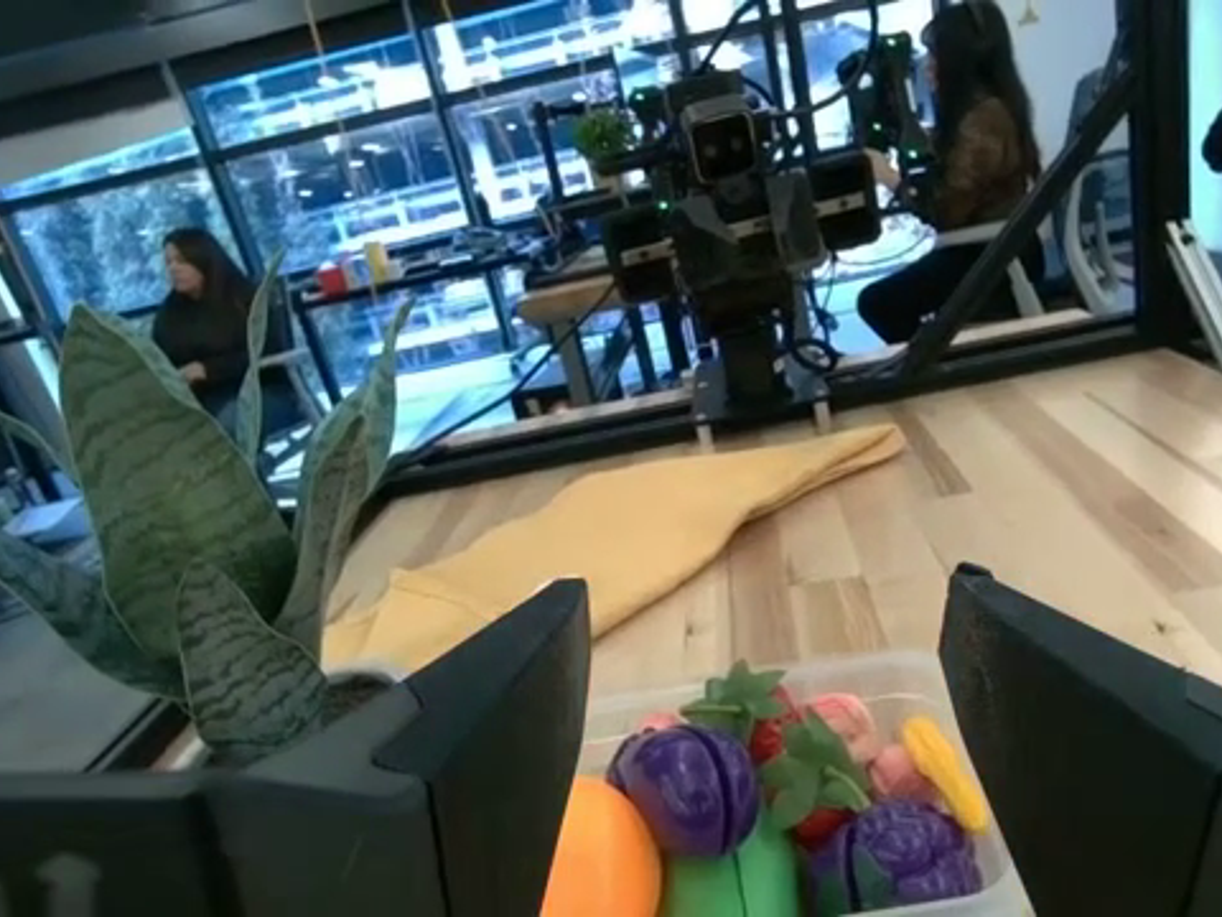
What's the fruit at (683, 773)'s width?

3.4 centimetres

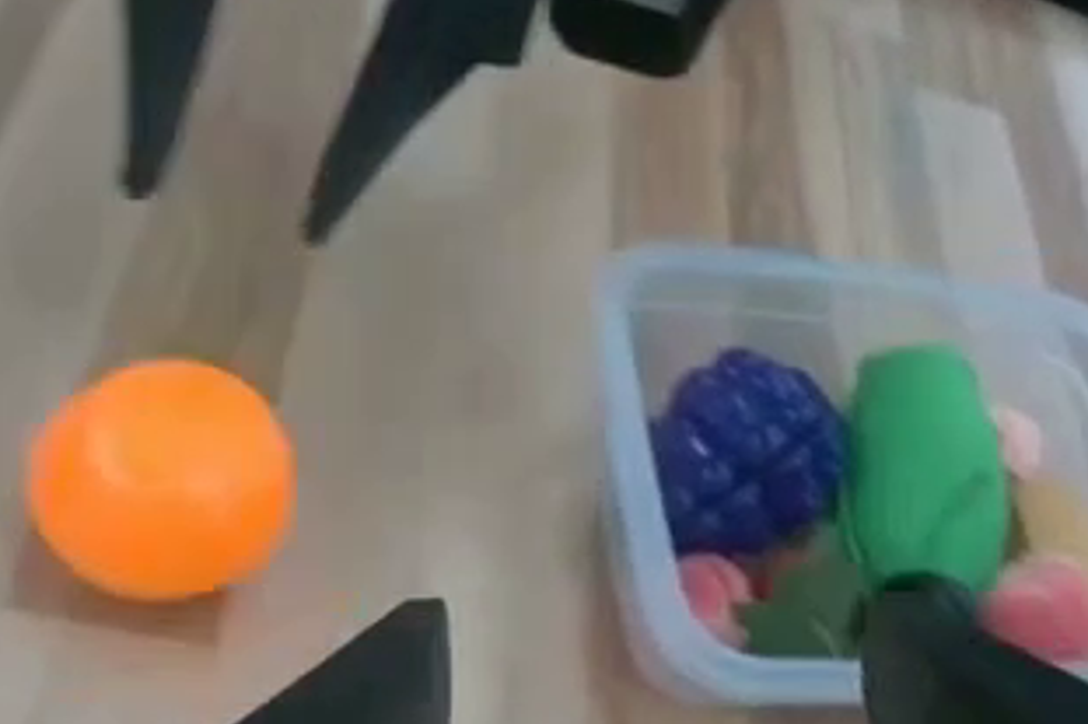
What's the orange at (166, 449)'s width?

5.2 centimetres

